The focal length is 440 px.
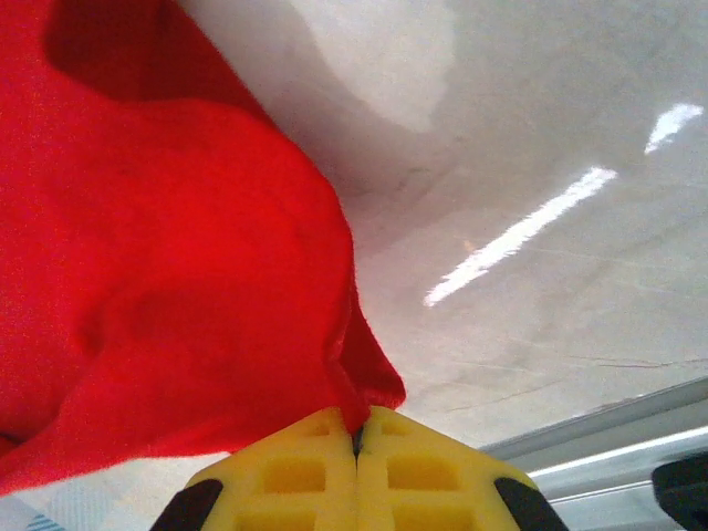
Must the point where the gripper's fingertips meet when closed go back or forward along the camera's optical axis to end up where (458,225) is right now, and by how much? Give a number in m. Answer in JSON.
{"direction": "forward", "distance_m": 0.026}

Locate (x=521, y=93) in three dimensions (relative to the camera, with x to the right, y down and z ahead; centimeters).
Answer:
(3.8, -3.8, 9.4)

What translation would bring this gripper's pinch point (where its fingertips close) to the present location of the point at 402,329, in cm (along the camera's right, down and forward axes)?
(1.7, -1.4, 5.6)

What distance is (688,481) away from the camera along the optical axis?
0.137 meters

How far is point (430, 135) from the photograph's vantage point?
0.107 meters

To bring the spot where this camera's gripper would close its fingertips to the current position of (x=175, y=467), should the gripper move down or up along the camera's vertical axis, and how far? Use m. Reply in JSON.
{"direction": "down", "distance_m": 0.109}

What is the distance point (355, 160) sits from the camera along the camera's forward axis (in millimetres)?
118

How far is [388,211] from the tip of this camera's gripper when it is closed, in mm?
60

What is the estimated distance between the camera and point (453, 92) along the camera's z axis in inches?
3.91

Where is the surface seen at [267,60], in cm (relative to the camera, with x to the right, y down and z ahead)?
(-2.1, -5.3, 11.0)

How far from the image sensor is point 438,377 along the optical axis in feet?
0.515

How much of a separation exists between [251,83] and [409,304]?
3.18 inches

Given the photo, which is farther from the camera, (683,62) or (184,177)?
(184,177)

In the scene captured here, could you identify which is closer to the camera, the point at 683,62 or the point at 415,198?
the point at 683,62

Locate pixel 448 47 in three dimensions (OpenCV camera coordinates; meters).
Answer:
(0.022, -0.048, 0.094)

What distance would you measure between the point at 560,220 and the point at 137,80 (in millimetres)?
107

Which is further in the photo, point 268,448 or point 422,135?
point 422,135

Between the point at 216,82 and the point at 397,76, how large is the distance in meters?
0.044

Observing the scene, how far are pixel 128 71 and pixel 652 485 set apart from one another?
0.200 m

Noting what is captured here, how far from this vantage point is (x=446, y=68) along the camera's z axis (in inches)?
3.81

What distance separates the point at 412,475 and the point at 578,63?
0.280 feet

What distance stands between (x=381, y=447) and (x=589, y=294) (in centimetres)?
7.9

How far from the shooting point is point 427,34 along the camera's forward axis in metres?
0.094

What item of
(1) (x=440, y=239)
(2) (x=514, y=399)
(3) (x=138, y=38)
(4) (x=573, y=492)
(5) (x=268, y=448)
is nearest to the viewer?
(5) (x=268, y=448)

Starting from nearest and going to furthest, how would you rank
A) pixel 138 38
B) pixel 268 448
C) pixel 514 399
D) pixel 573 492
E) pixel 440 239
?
pixel 268 448 → pixel 138 38 → pixel 440 239 → pixel 514 399 → pixel 573 492

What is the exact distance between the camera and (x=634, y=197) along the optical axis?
9.9 centimetres

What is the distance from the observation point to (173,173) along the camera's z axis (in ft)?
0.355
